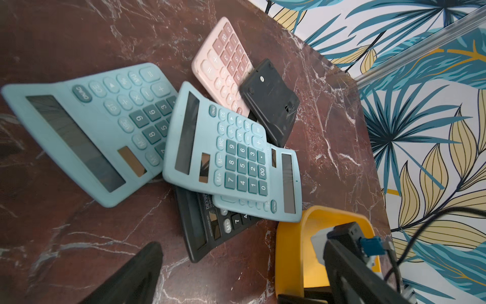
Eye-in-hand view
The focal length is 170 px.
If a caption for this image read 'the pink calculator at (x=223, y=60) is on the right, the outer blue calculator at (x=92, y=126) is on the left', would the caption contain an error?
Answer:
no
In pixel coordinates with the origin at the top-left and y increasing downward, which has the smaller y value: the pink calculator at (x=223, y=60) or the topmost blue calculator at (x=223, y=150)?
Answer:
the pink calculator
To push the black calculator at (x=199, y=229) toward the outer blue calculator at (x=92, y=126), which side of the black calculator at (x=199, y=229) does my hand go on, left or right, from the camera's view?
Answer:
right
